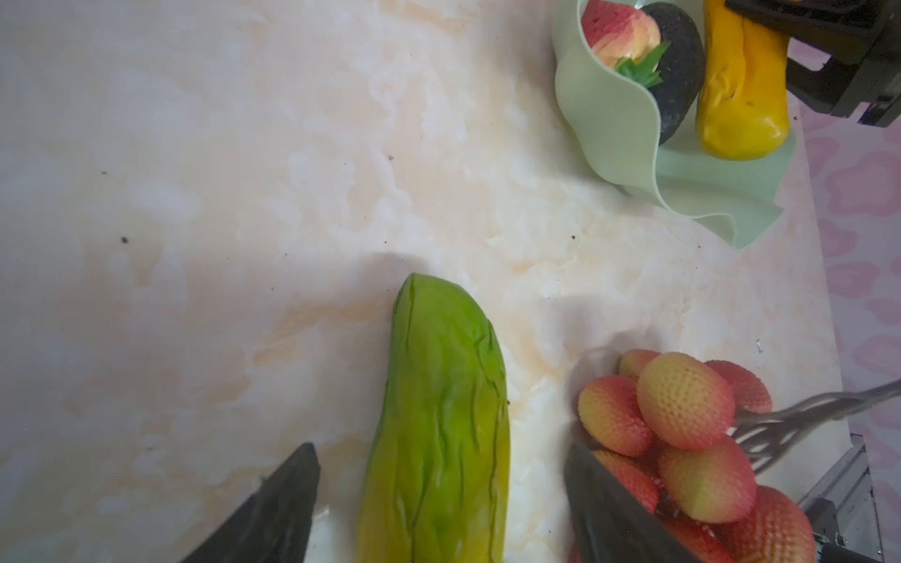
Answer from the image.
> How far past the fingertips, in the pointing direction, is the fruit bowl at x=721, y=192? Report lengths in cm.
15.5 centimetres
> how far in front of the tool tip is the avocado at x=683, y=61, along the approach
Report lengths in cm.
16.8 centimetres
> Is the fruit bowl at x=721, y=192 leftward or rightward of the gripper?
right
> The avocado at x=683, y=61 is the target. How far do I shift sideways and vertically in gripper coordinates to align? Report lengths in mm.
153 millimetres to the right, 114 millimetres up
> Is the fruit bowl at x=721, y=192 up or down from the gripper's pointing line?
up
